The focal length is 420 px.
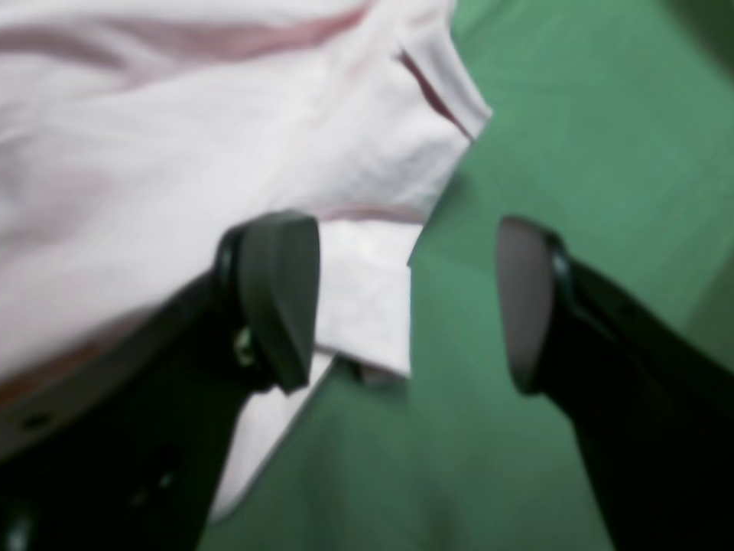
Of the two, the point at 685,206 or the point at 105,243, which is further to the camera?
the point at 685,206

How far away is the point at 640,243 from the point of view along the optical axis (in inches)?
11.29

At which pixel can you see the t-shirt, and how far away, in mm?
(145,175), 229 mm

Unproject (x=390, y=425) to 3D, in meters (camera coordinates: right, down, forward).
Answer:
(0.015, 0.090, 0.250)

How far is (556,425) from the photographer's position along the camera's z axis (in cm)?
26.6

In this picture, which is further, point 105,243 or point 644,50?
point 644,50

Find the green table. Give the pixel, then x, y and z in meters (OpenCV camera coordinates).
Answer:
(602, 153), at (0.171, -0.088, 0.288)

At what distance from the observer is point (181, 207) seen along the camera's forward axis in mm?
232

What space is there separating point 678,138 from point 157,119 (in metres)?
0.358

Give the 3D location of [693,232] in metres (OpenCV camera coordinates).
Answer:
(0.248, -0.033, 0.295)

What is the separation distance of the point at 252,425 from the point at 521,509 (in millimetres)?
176

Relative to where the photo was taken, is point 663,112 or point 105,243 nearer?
point 105,243

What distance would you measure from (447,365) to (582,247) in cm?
12.7

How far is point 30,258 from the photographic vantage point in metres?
0.215

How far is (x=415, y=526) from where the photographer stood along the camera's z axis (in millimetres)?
248

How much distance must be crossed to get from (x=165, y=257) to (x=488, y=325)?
0.189 metres

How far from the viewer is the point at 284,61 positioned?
253 mm

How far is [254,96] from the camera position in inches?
9.77

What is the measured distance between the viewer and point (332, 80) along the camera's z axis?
25.4 centimetres
